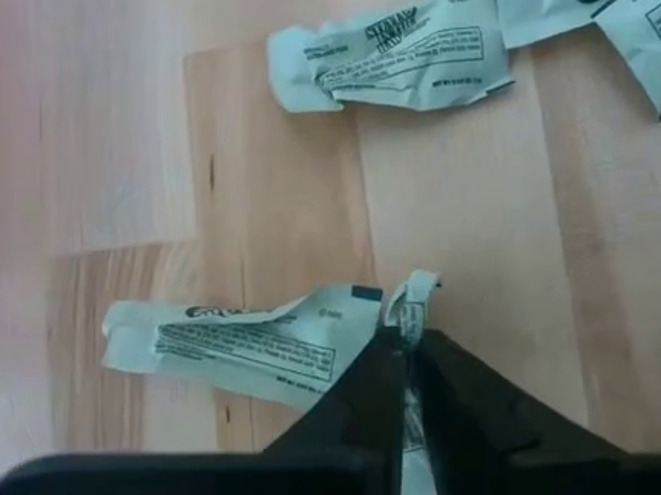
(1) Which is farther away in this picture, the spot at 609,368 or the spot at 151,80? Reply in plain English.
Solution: The spot at 151,80.
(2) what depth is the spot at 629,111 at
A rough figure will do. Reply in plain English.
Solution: Close to 4 inches.
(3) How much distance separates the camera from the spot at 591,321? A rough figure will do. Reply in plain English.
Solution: 4 inches from the camera.
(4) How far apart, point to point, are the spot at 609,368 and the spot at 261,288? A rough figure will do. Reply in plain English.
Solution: My estimate is 3 inches.
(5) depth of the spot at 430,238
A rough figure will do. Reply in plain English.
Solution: 5 inches from the camera.
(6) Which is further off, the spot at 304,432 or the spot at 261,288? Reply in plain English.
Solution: The more distant is the spot at 261,288.
